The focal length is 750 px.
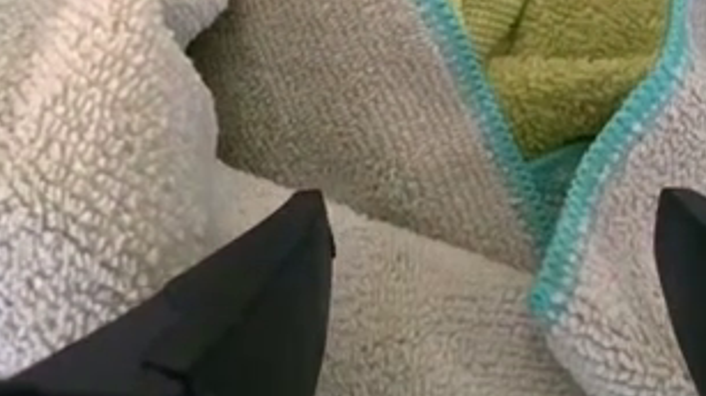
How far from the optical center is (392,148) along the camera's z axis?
14.5 centimetres

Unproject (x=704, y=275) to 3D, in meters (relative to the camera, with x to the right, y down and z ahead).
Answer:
(0.043, 0.009, 0.088)

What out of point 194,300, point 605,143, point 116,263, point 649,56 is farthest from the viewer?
point 649,56

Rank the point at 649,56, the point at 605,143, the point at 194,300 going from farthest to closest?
1. the point at 649,56
2. the point at 605,143
3. the point at 194,300

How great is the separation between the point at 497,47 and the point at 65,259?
0.12 m

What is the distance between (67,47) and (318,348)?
0.174 feet

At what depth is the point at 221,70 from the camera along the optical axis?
0.15m

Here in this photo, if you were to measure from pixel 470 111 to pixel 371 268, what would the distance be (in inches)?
1.38

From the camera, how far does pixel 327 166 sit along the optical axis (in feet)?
0.48

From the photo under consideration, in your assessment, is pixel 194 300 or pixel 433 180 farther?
pixel 433 180

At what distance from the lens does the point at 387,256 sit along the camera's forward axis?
0.14 m

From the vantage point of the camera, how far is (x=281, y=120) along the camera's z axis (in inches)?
5.84

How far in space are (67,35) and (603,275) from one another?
0.09 m

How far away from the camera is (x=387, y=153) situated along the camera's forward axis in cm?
14.6

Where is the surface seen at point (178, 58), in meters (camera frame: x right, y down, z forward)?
(-0.024, -0.019, 0.103)

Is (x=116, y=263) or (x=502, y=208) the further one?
(x=502, y=208)

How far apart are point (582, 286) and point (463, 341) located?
0.077ft

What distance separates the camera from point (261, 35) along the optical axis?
146 millimetres

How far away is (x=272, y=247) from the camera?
0.09m

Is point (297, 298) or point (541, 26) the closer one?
point (297, 298)

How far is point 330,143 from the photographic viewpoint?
147 mm

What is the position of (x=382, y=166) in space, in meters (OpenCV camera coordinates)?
(0.006, -0.006, 0.146)
